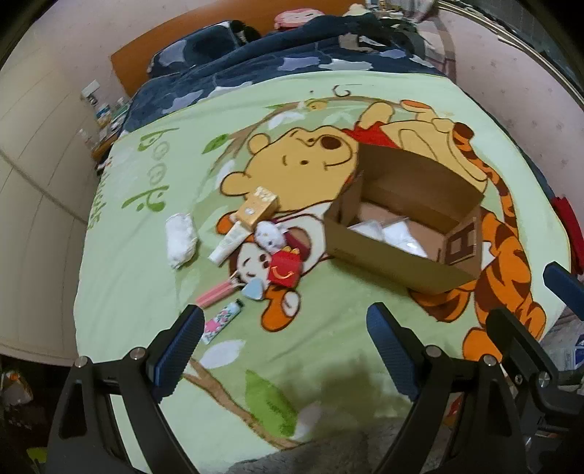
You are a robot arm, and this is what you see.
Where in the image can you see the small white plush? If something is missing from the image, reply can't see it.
(270,235)
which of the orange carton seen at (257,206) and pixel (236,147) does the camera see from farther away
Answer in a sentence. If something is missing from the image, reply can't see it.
Of the orange carton seen at (257,206) and pixel (236,147), the more distant from the viewpoint is pixel (236,147).
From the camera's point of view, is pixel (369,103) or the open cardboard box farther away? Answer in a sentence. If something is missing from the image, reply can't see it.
Of the two, the open cardboard box and pixel (369,103), the farther is pixel (369,103).
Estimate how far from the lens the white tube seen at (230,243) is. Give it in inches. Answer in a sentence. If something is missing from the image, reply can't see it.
Seen from the camera, the white tube seen at (230,243) lies at a depth of 18 inches.
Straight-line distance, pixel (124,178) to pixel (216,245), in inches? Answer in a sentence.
Taking depth into account, pixel (124,178) and pixel (216,245) are 21 inches apart.
